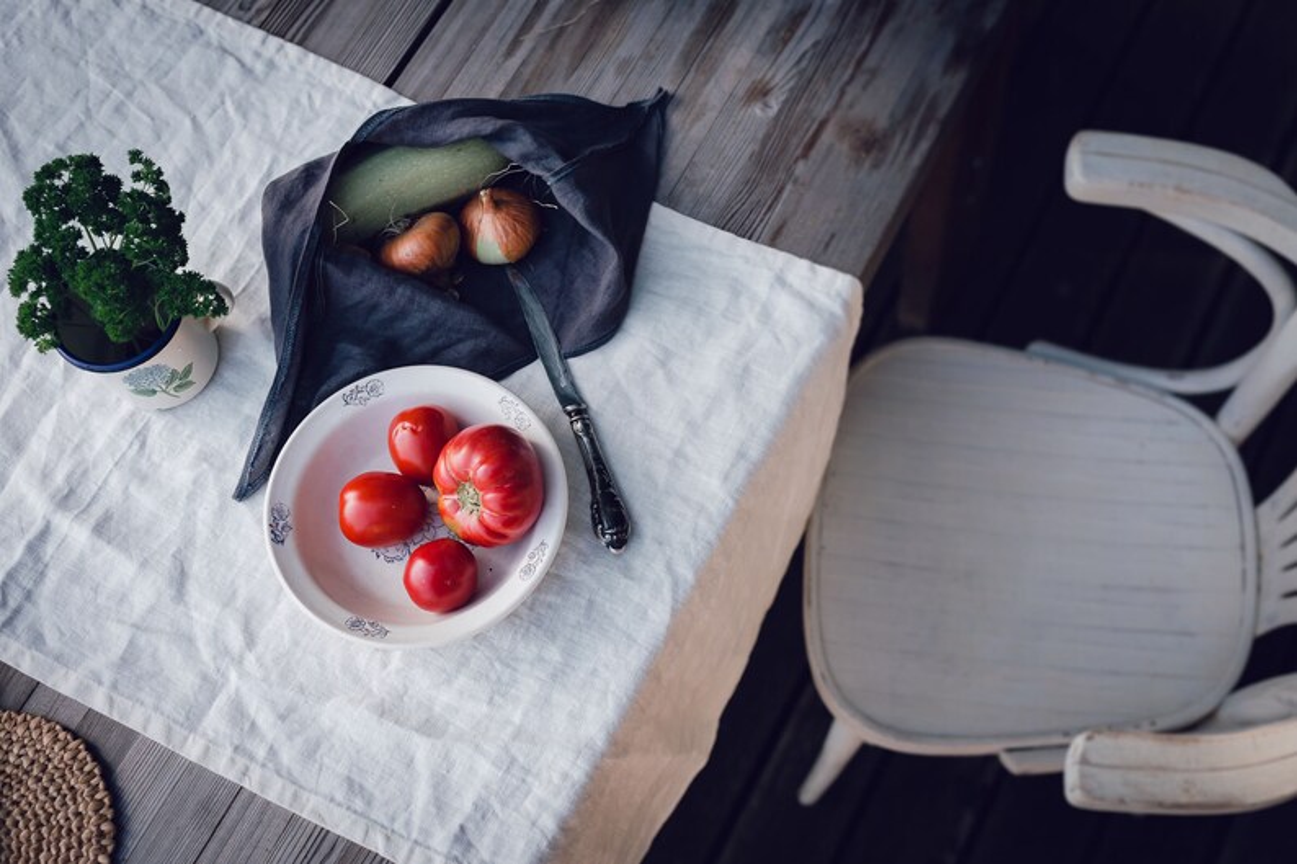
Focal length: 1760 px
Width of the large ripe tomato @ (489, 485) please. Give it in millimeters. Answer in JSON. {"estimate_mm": 82}
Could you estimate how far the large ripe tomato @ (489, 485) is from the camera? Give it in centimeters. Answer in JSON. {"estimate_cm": 121.4}
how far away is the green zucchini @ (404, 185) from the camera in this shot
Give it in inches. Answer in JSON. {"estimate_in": 53.2}
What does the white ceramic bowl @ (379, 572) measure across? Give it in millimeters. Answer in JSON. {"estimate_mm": 223}
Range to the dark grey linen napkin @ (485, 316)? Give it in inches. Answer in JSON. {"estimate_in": 53.0}
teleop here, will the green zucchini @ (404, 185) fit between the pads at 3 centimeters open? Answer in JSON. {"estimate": false}
